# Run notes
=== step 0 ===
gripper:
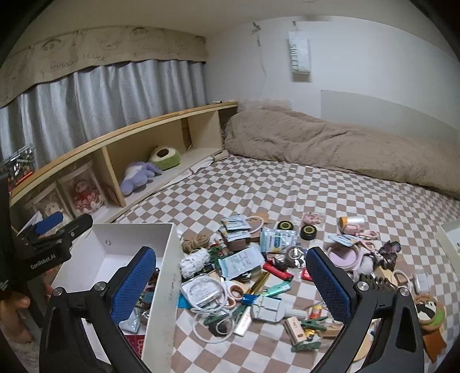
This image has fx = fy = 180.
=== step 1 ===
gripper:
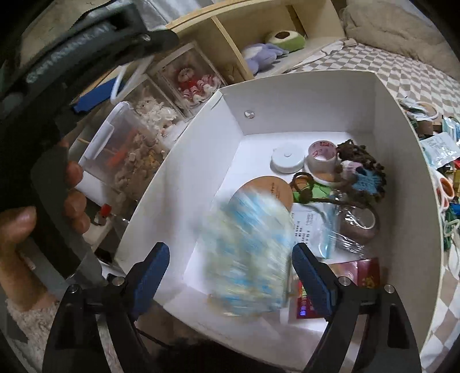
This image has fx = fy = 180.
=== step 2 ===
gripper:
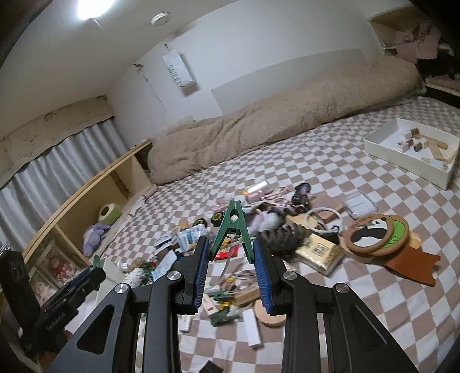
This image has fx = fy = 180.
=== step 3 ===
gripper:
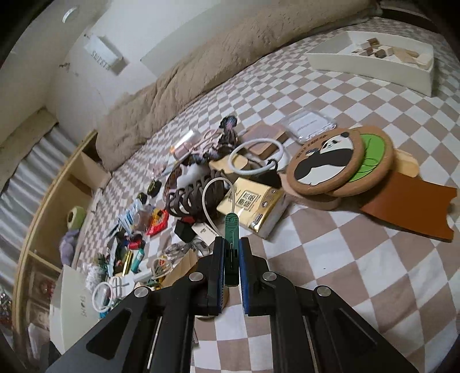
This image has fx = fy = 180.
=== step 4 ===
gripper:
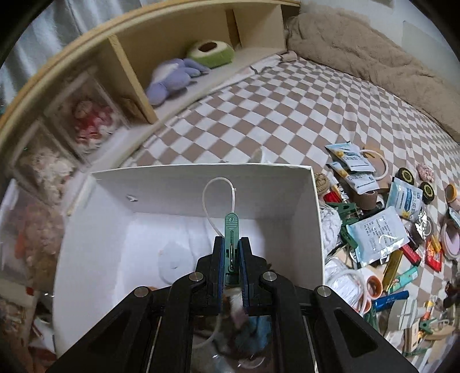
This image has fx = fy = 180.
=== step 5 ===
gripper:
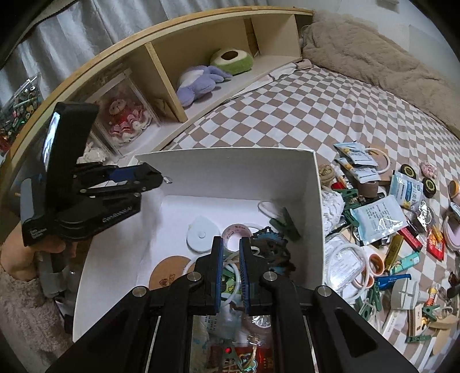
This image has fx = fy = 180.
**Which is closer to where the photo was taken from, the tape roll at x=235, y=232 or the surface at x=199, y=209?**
From the camera's viewpoint, the closer of the tape roll at x=235, y=232 and the surface at x=199, y=209 is the tape roll at x=235, y=232.

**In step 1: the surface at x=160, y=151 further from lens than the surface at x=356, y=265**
yes

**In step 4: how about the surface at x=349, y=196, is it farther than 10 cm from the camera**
yes

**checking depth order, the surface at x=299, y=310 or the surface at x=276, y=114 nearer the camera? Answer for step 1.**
Between the surface at x=299, y=310 and the surface at x=276, y=114, the one closer to the camera is the surface at x=299, y=310.

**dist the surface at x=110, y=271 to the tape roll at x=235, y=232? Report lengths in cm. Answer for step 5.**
A string stretched from the surface at x=110, y=271 to the tape roll at x=235, y=232 would measure 19.7 cm.

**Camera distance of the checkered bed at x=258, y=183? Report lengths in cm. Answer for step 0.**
The distance from the camera to the checkered bed at x=258, y=183 comes out to 73.2 cm.

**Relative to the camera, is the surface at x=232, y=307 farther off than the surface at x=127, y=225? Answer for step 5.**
no

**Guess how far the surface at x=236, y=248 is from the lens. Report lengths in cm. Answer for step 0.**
The surface at x=236, y=248 sits 44.0 cm from the camera.

